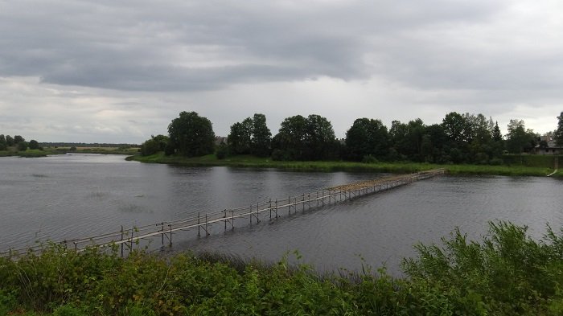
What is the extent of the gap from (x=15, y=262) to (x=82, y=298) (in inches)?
188

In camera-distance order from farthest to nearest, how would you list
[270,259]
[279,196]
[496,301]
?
[279,196] → [270,259] → [496,301]

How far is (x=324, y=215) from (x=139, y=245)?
19.6 m

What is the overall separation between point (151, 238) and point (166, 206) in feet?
55.2

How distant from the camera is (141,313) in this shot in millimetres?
10820

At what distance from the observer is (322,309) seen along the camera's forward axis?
36.4 ft

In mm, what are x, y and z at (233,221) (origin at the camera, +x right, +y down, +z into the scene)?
(-4413, 5859, 37031)

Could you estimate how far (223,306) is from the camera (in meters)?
11.5

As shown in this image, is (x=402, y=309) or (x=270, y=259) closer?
(x=402, y=309)

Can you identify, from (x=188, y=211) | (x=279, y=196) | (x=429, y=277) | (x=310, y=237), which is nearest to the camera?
(x=429, y=277)

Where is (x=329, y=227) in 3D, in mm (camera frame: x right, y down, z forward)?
(4237, 6196, 35562)

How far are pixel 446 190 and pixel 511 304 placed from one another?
2166 inches

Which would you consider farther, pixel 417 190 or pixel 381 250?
pixel 417 190

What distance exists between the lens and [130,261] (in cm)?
1394

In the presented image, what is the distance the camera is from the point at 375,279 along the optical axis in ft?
44.2

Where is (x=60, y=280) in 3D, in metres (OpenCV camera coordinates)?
(-7.12, 3.94, 12.95)

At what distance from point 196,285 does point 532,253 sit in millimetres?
13442

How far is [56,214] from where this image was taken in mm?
39750

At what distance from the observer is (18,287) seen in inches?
520

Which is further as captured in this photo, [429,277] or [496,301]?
[429,277]

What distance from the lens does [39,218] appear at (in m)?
37.6

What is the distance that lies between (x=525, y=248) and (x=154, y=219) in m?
31.5

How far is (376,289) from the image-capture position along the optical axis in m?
11.8
